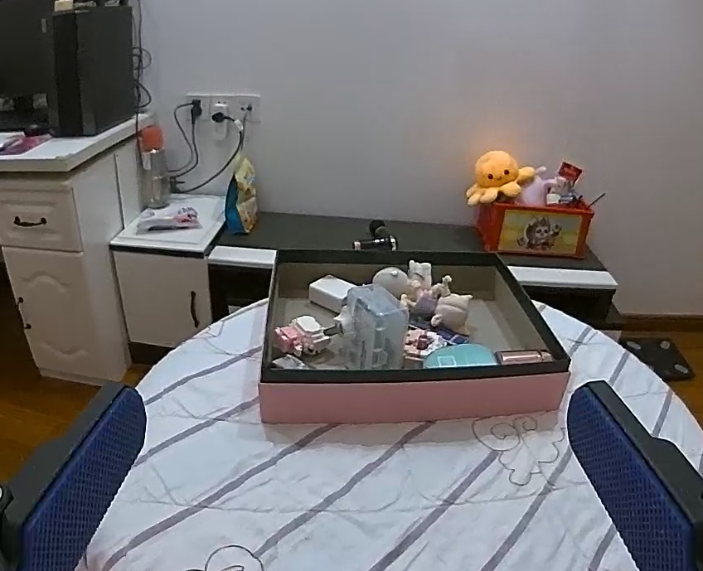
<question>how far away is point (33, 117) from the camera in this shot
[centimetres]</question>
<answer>Roughly 137.1cm from the viewpoint.</answer>
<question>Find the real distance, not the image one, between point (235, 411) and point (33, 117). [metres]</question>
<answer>Approximately 1.467m.</answer>
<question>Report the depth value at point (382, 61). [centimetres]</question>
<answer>Its depth is about 145.5cm.</answer>
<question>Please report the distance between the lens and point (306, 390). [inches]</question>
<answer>About 16.7in.</answer>
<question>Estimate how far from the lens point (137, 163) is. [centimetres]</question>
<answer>About 147.5cm from the camera.</answer>
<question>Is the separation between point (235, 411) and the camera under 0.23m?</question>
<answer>no</answer>
